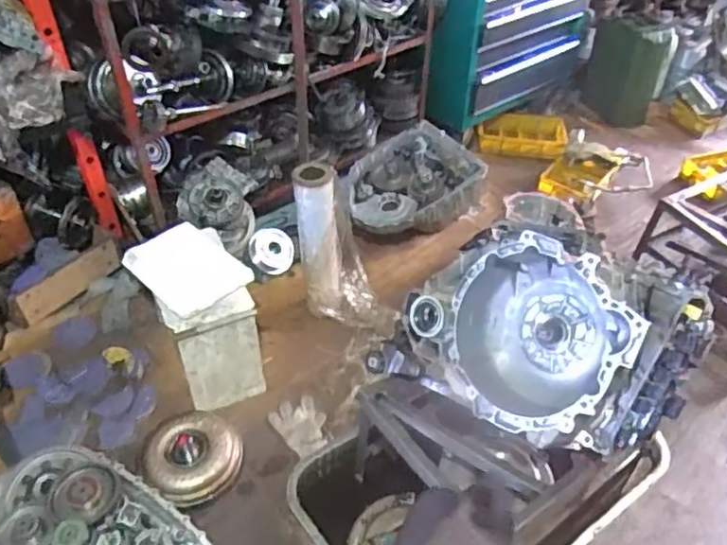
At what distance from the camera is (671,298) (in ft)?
3.622

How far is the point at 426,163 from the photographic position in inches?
87.70

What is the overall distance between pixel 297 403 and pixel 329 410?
3.54 inches

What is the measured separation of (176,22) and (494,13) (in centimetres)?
115.3

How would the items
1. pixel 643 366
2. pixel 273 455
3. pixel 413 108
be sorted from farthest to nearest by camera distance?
pixel 413 108 → pixel 273 455 → pixel 643 366

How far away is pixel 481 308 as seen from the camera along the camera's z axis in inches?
51.60

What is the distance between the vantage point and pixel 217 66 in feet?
6.417

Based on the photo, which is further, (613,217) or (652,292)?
(613,217)

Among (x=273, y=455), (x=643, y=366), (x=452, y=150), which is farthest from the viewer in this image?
(x=452, y=150)

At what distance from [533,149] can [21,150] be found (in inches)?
73.57

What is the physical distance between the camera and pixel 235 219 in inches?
78.63

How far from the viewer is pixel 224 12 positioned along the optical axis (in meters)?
1.920

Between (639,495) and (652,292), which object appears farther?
(639,495)

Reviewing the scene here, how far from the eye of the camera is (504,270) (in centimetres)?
132.0

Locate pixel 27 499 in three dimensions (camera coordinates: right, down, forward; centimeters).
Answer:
(-69.3, 46.9, 134.4)

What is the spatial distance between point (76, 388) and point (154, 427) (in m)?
0.361

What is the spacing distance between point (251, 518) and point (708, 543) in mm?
1048

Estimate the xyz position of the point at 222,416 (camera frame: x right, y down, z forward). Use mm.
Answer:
(-368, 379, 1702)

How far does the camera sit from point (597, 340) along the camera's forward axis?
1.197 m

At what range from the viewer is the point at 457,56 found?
243.6 centimetres

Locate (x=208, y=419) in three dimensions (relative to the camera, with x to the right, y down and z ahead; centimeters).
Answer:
(-38.6, 36.7, 161.8)

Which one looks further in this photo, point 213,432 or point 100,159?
point 100,159

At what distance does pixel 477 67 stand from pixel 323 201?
1083 mm
